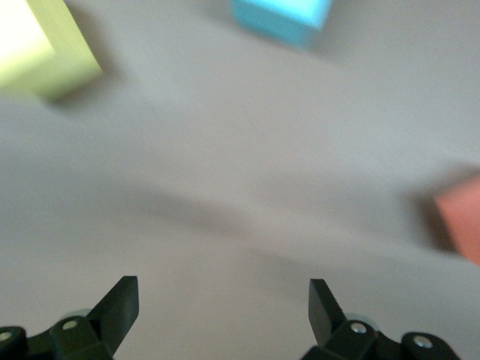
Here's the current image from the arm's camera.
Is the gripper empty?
Yes, it is empty
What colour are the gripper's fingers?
Black
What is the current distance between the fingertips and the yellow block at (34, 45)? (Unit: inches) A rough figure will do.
8 in
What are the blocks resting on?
The blocks are resting on a plain grey surface.
